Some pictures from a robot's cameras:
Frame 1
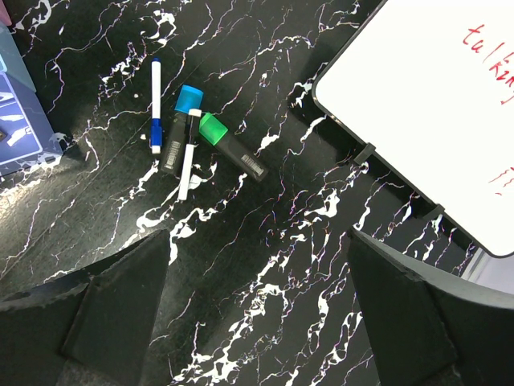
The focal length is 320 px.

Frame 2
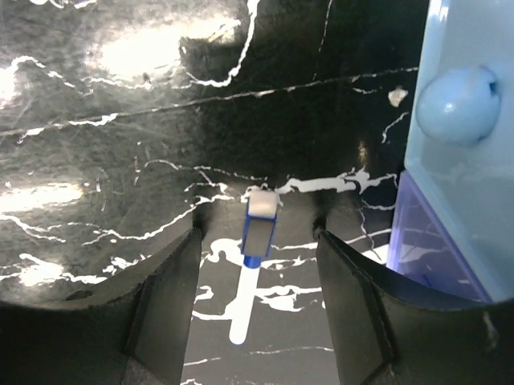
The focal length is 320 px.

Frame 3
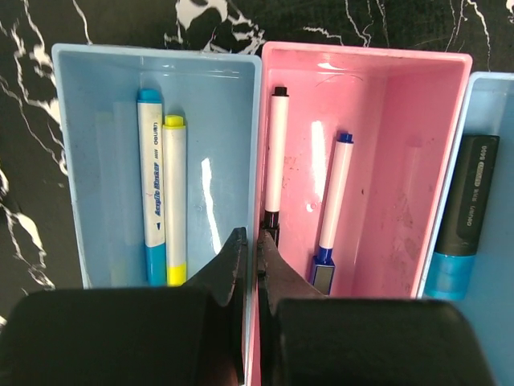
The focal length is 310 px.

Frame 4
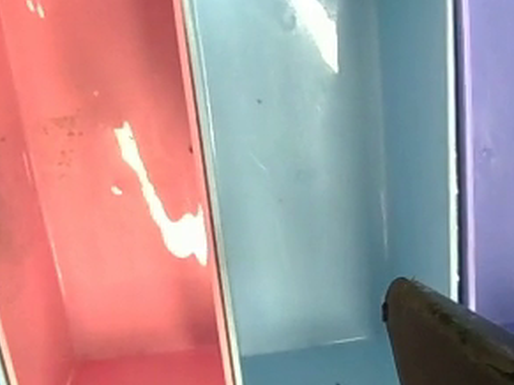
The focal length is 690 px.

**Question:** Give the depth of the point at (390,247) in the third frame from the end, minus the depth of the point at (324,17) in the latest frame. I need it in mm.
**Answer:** -108

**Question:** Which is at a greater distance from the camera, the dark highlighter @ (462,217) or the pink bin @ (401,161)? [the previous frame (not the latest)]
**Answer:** dark highlighter

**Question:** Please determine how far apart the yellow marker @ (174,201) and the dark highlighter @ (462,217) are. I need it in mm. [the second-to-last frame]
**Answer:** 172

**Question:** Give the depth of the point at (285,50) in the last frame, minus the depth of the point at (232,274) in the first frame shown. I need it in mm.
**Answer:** -143

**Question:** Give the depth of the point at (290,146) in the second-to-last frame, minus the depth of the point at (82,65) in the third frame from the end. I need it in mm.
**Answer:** 72

